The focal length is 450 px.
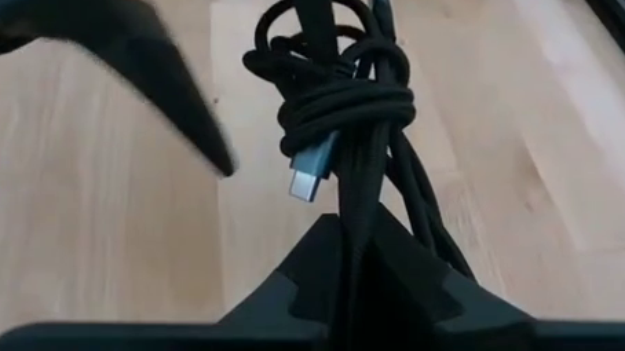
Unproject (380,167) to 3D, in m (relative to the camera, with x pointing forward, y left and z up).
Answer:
(0.102, -0.015, 0.002)

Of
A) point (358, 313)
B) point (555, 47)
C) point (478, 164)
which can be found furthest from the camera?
point (555, 47)

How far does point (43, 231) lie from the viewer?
0.694 ft

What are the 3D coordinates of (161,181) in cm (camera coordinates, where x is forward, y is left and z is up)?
(23.2, 7.9, -0.3)

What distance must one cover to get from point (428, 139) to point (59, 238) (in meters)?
0.204

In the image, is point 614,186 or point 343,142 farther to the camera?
point 614,186

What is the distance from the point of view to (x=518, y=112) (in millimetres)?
281

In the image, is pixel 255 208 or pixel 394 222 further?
pixel 255 208

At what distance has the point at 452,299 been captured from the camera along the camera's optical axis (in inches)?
2.58

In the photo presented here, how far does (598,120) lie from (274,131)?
206 mm

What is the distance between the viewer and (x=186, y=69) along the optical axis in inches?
5.46

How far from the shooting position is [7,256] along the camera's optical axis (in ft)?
0.668

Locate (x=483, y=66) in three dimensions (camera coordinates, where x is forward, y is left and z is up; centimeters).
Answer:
(29.9, -11.5, 7.4)

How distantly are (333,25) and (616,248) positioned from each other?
0.208 meters

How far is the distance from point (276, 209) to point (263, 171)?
24mm

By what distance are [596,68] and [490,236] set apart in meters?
0.167

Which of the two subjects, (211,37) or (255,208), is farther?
(211,37)

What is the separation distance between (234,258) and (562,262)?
0.166 meters

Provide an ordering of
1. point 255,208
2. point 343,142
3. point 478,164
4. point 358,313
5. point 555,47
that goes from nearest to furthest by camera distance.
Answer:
1. point 358,313
2. point 343,142
3. point 255,208
4. point 478,164
5. point 555,47

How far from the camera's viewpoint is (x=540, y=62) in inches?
12.08

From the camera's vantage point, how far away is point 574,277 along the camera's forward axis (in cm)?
22.8

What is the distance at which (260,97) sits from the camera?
26.7 cm

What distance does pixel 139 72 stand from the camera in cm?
12.7
